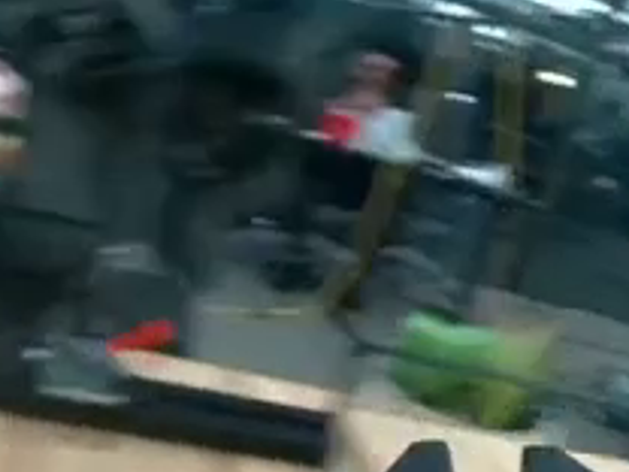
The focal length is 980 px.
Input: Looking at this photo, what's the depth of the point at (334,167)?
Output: Estimated at 4776 mm.
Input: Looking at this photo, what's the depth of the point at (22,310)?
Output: Estimated at 713 mm.
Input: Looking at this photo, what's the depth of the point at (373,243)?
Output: Estimated at 4849 mm.
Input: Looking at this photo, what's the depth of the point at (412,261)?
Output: Estimated at 4894 mm.
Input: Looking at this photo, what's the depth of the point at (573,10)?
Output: Estimated at 4934 mm.
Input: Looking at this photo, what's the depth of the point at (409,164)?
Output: Estimated at 4769 mm.
